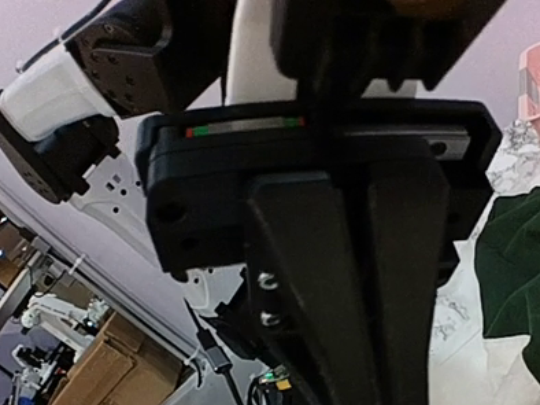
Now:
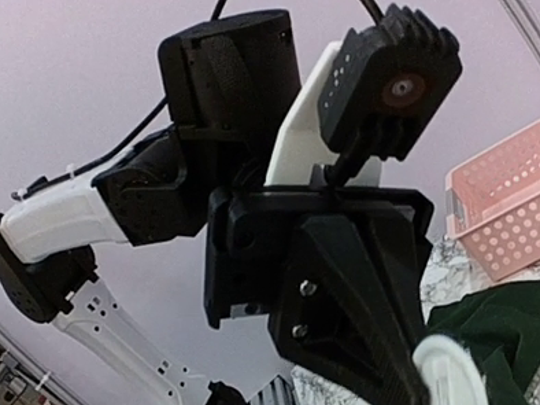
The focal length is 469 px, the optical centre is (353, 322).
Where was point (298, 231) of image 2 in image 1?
moved
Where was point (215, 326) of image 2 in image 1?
moved
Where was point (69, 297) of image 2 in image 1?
[85, 175]
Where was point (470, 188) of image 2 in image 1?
out of view
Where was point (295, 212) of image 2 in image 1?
moved
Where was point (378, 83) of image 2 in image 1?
moved
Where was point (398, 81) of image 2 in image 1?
moved
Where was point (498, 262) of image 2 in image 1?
out of view
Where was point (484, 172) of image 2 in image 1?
out of view
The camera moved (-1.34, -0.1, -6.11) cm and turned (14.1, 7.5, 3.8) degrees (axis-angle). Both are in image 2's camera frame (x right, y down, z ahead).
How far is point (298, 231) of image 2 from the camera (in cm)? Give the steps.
Same point in image 1: it moved, so can't triangulate
Depth ≈ 16.6 cm
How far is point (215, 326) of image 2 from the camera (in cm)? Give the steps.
Same point in image 1: it moved, so can't triangulate
Depth ≈ 19.9 cm
